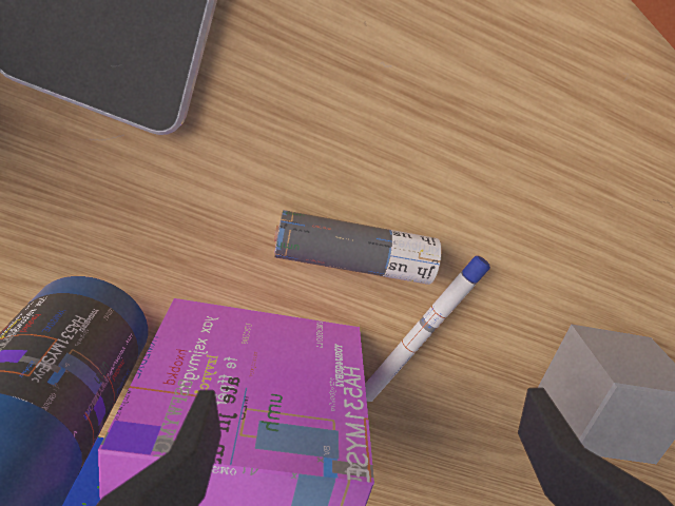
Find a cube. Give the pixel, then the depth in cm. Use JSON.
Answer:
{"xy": [614, 392], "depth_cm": 21.3}

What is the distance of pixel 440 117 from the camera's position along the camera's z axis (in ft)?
0.655

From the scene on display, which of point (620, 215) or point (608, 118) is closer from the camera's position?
point (608, 118)

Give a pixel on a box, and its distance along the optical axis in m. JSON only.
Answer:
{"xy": [263, 405], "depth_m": 0.190}

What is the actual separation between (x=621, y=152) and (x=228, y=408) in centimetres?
19.2

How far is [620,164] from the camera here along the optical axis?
211 mm

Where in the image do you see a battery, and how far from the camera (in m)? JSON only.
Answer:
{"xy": [357, 248], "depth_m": 0.205}

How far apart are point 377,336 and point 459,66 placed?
13.4cm

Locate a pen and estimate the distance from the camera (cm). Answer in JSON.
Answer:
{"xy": [426, 326], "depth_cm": 23.9}

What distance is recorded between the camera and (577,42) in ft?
0.614

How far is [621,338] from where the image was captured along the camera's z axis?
24.6 cm

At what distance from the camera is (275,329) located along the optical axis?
232 millimetres

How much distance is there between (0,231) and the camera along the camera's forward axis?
22.0 centimetres

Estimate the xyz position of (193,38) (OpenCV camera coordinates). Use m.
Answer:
(-0.052, -0.077, 0.177)

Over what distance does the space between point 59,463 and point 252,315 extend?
0.322 feet

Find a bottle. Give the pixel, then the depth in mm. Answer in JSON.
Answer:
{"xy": [61, 383], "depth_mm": 180}

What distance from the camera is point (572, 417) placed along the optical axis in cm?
23.5

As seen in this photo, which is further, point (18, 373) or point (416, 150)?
point (416, 150)

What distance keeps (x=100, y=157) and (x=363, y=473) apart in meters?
0.163

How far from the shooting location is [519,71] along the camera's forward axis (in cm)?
19.2

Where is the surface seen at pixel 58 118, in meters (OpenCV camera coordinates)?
(-0.112, -0.054, 0.197)

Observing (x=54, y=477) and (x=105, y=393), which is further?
(x=105, y=393)
